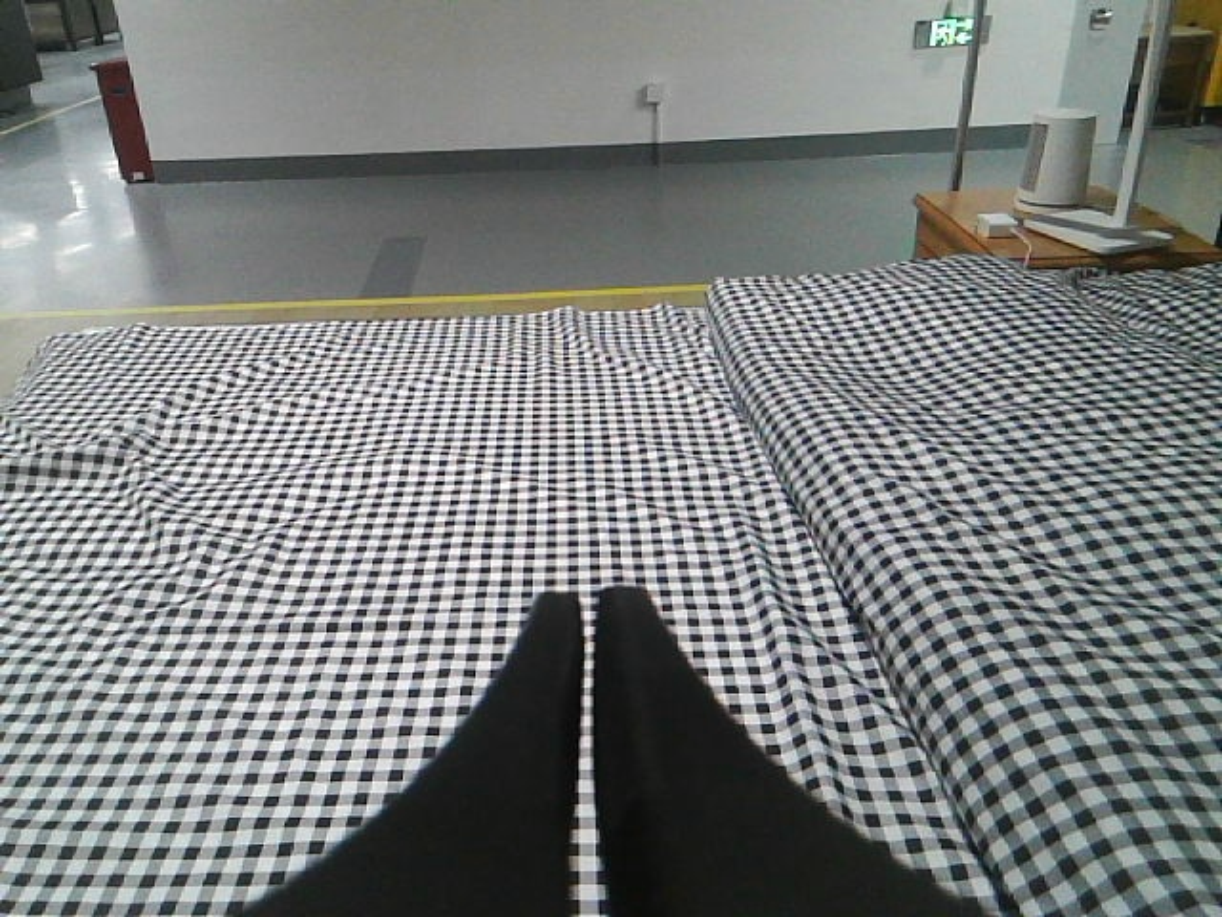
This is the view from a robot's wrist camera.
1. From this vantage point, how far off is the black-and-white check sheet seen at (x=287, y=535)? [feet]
3 feet
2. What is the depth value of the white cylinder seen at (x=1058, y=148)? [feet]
6 feet
